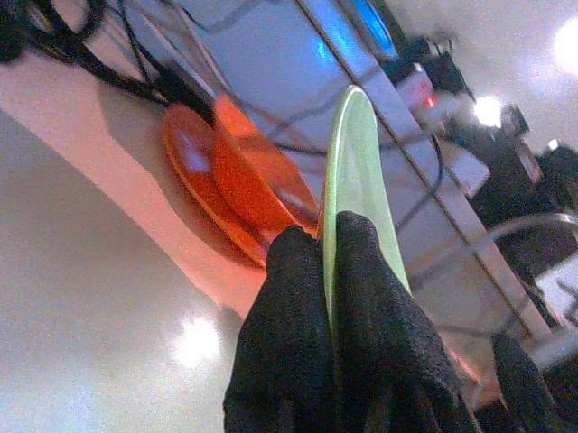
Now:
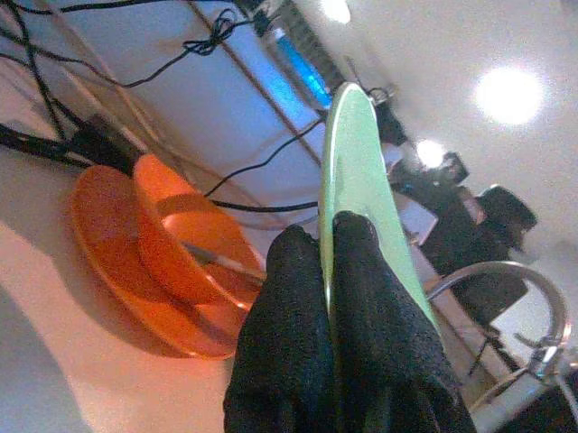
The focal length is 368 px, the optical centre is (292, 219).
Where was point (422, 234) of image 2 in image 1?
[472, 185]
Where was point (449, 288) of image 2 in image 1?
[495, 240]
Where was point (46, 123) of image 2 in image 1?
[134, 65]
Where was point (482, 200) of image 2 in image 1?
[540, 156]
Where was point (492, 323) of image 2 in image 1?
[537, 278]
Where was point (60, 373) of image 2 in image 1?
[170, 261]
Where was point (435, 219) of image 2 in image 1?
[487, 172]
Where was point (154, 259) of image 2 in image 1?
[231, 185]
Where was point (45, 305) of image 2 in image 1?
[153, 211]
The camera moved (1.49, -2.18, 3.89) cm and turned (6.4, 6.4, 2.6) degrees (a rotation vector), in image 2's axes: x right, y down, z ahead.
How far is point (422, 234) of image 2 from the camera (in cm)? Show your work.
In image 1: (472, 185)
Lens distortion: small
With the camera's turn undone = (472, 185) rotated by (-6.4, -6.4, -2.6) degrees = (422, 220)
Parallax in y = 220 - 234 = -14 px
Pixels from centre = 220 - 219 = 1 px
Depth = (focal length × move down - pixels from centre × move ahead) / parallax = (368 × (-2.18) - 1 × 3.89) / (-14) = (-802.24 - 3.89) / (-14) = -806.13 / (-14) = 57.6 cm
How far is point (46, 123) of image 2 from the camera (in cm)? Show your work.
In image 1: (134, 65)
Lens distortion: small
With the camera's turn undone = (134, 65) rotated by (-6.4, -6.4, -2.6) degrees = (84, 112)
Parallax in x = 84 - 46 = 38 px
Pixels from centre = 84 - 292 = -208 px
Depth = (focal length × move right - pixels from centre × move ahead) / parallax = (368 × 1.49 - (-208) × 3.89) / 38 = (548.32 - (-809.12)) / 38 = 1357.44 / 38 = 35.7 cm
